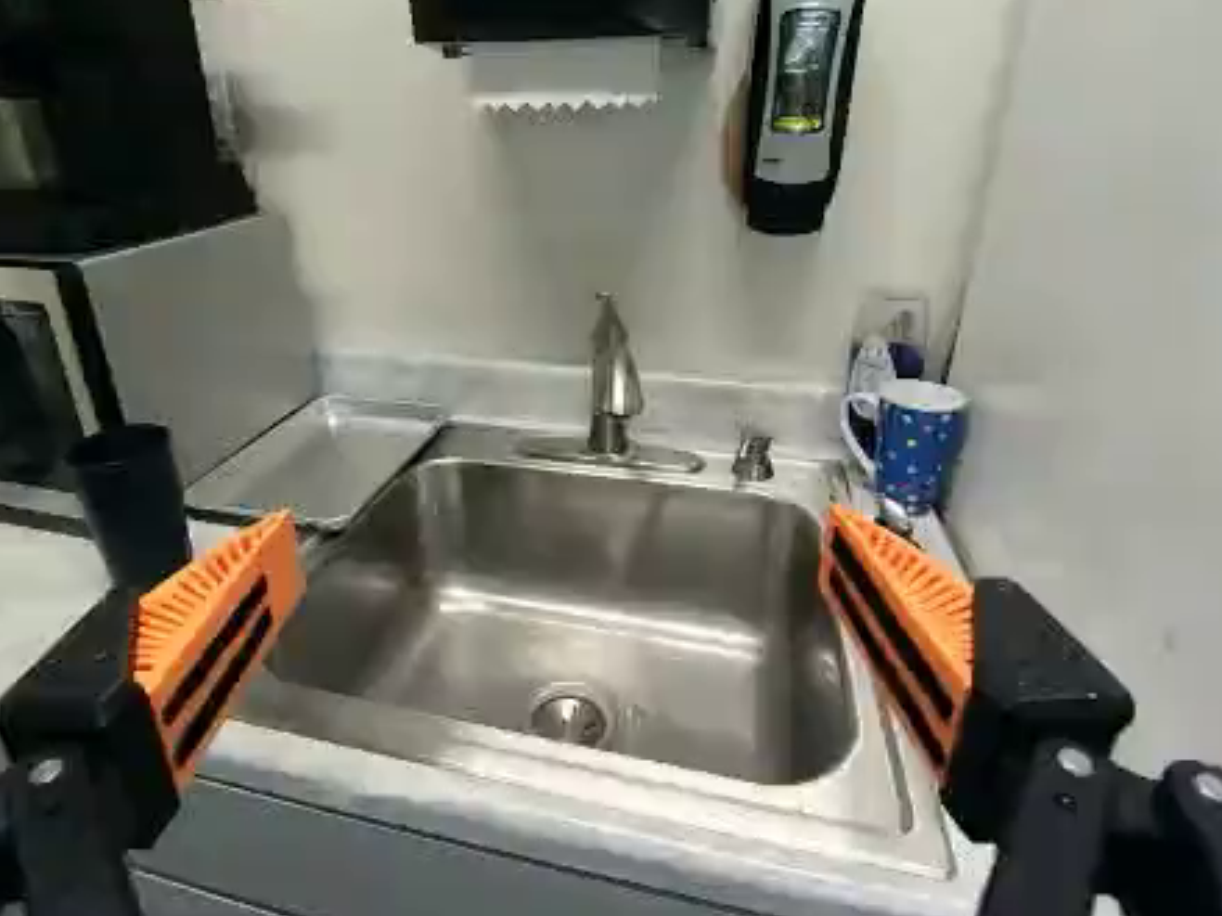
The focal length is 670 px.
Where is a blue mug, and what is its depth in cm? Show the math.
Position in the image: (922, 419)
Edges: (879, 493), (916, 382)
Apparent size = √((916 - 879)² + (493 - 382)²) = 117 px
True size ≈ 13.7 cm
Depth = focal length · true size / apparent size = 670 · 13.7 / 117 = 78.5 cm
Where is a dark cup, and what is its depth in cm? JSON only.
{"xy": [129, 485], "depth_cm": 60.1}
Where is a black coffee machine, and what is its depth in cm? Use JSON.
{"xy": [57, 109], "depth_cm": 74.7}
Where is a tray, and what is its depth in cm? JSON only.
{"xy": [321, 460], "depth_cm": 89.1}
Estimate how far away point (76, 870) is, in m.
0.09
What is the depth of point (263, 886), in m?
0.57
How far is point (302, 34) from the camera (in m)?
0.93
